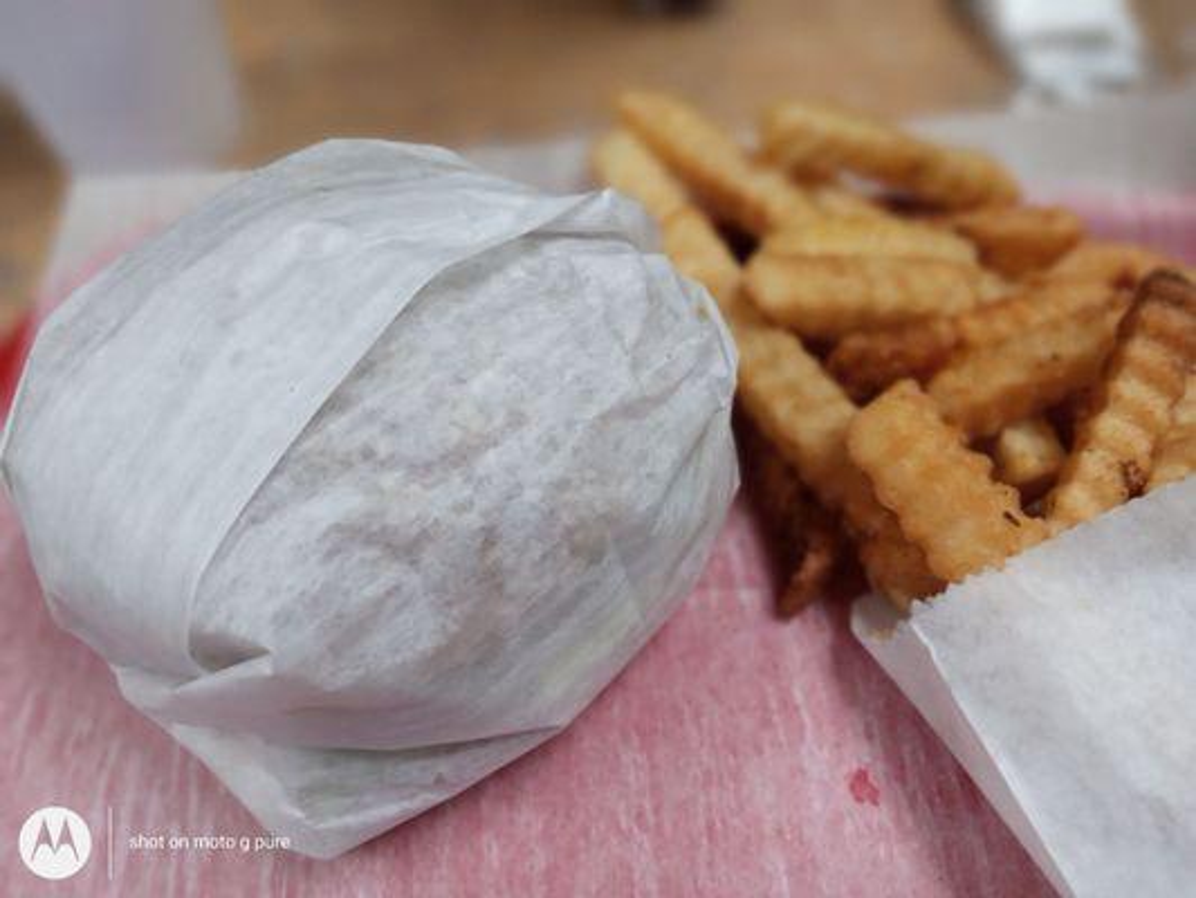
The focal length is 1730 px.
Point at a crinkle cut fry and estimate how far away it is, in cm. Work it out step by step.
Position in the image: (954, 333)
Edge pixels: (831, 371), (1111, 288)
Apparent span = √((1111 - 831)² + (371 - 288)²) = 292 px
Real span ≈ 5.5 cm
Depth = focal length × real span / apparent span = 1730 × 5.5 / 292 = 32.6 cm
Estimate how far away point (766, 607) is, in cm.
32.4
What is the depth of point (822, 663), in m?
0.315
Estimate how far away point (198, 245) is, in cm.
28.4
